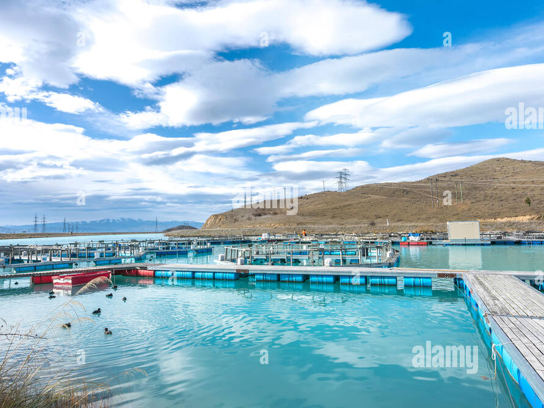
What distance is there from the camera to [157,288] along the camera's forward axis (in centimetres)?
2047

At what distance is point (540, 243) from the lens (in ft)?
149

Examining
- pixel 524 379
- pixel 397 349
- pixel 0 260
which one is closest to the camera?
pixel 524 379

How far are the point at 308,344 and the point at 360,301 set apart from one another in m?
6.46

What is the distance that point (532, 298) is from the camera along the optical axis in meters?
12.2

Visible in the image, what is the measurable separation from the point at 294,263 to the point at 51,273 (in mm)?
16891

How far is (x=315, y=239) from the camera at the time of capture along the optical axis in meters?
41.4

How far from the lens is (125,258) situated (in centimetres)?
3610

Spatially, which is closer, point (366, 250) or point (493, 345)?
point (493, 345)

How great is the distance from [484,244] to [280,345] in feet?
144

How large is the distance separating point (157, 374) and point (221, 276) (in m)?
14.8

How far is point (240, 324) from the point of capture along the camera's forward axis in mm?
12667

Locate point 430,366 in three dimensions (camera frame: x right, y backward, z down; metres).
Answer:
(3.72, -8.58, 3.84)

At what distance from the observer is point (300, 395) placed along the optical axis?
7.13 meters

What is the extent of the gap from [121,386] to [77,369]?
5.00 ft

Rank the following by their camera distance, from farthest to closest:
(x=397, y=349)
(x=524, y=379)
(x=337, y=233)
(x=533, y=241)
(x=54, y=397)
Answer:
(x=337, y=233)
(x=533, y=241)
(x=397, y=349)
(x=524, y=379)
(x=54, y=397)

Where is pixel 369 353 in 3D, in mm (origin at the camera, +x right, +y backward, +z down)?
(2513, -9423, 3888)

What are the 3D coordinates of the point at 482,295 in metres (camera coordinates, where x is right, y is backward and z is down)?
(7.31, -12.95, 3.22)

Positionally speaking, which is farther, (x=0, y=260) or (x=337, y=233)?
(x=337, y=233)

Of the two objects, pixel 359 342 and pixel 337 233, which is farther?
pixel 337 233

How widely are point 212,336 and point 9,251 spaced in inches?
1110

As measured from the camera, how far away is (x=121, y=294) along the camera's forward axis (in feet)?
60.9

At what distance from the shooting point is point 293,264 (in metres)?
27.1
